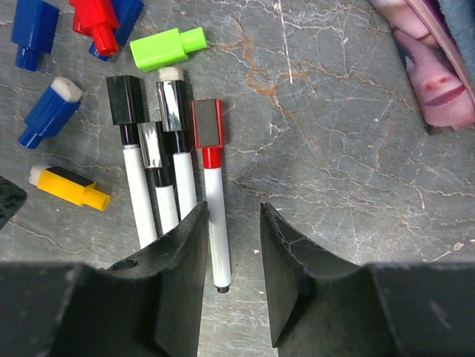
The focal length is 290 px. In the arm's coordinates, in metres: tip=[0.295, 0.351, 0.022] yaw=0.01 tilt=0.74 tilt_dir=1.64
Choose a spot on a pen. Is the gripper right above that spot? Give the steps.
Pen: pixel (206, 111)
Where the gripper would land: (234, 207)
Gap right in the image ≈ -0.011 m
Gap up in the image ≈ 0.051 m
Image right, in the arm's axes = (cos(yaw), sin(yaw)) = (cos(0.01), sin(0.01)) = (1.000, 0.010)
Image up, in the arm's axes = (-sin(yaw), cos(yaw)) = (-0.010, 1.000)
Move = gap right × image right + gap up × image up = -0.011 × (1.000, 0.010) + 0.051 × (-0.010, 1.000) = (-0.012, 0.051) m
Target = tip + move = (0.295, 0.351) + (-0.012, 0.051) = (0.283, 0.402) m
Distance to move = √((-0.012)² + 0.051²) = 0.052 m
Lined up (within 0.02 m)? 0.052 ≥ 0.02, so no
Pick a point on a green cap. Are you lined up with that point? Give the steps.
Green cap: pixel (160, 50)
Where the gripper would land: (234, 207)
Gap right in the image ≈ -0.033 m
Gap up in the image ≈ 0.078 m
Image right, in the arm's axes = (cos(yaw), sin(yaw)) = (cos(0.01), sin(0.01)) = (1.000, 0.010)
Image up, in the arm's axes = (-sin(yaw), cos(yaw)) = (-0.010, 1.000)
Move = gap right × image right + gap up × image up = -0.033 × (1.000, 0.010) + 0.078 × (-0.010, 1.000) = (-0.034, 0.078) m
Target = tip + move = (0.295, 0.351) + (-0.034, 0.078) = (0.261, 0.429) m
Distance to move = √((-0.034)² + 0.078²) = 0.085 m
Lined up (within 0.02 m)? 0.085 ≥ 0.02, so no
